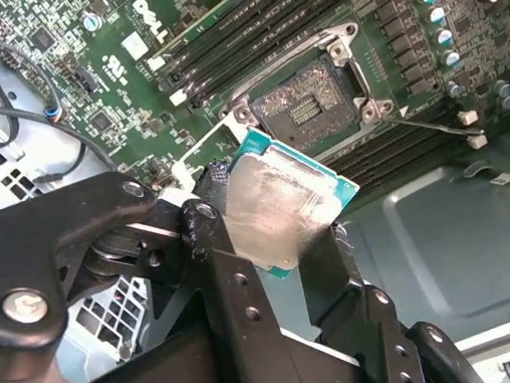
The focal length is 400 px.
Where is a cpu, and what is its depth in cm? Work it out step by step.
Position in the image: (274, 215)
Edges: (228, 181), (319, 232)
Size in the image = √((319 - 228)² + (232 - 181)²) = 104 px
Real size ≈ 3.9 cm
Distance = focal length × real size / size in the image = 400 × 3.9 / 104 = 15.0 cm
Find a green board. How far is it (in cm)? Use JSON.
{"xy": [128, 76], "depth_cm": 25.9}
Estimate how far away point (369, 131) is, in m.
0.276
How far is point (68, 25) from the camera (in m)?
0.241
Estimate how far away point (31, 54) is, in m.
0.251
